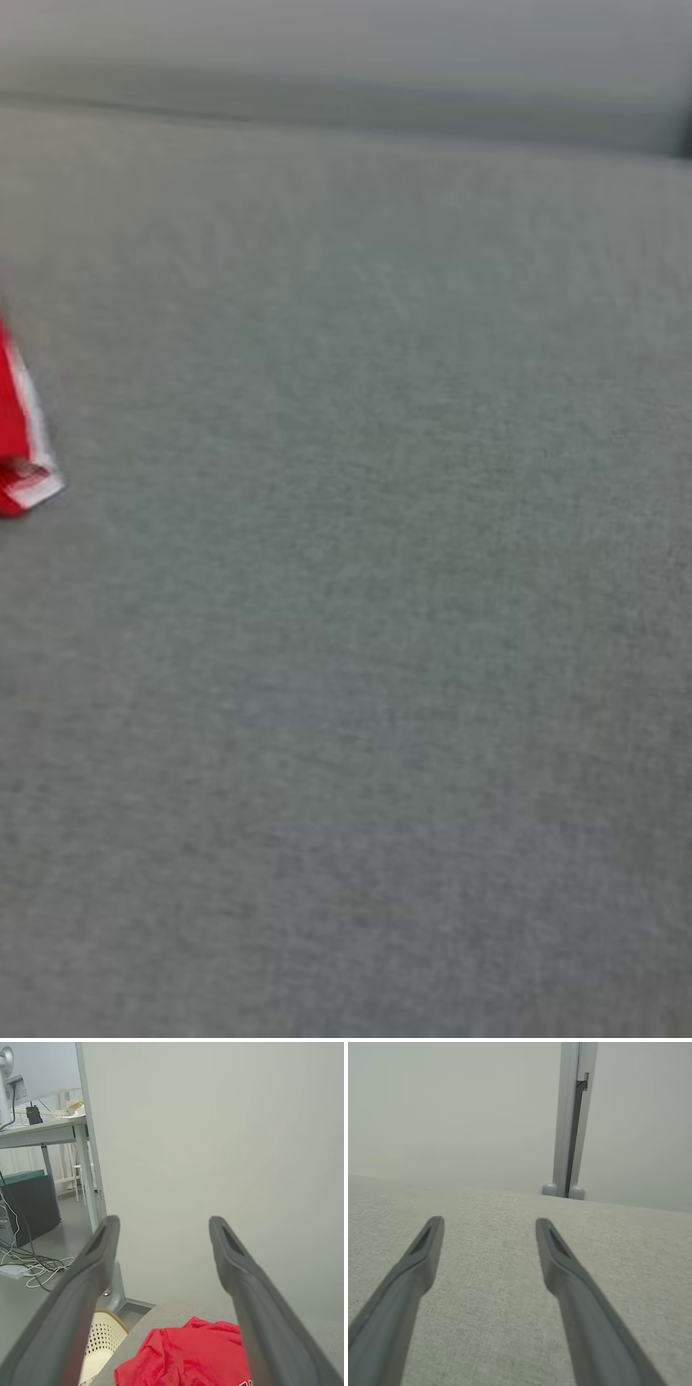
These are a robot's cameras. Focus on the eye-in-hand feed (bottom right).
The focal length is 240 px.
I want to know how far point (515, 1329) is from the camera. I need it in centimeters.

16.9 cm

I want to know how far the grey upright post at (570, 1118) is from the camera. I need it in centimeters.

53.8 cm

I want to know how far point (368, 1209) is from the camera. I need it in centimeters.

31.1 cm

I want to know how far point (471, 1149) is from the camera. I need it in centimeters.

63.9 cm

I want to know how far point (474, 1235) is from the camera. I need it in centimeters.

25.8 cm

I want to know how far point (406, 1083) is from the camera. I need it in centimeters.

58.3 cm

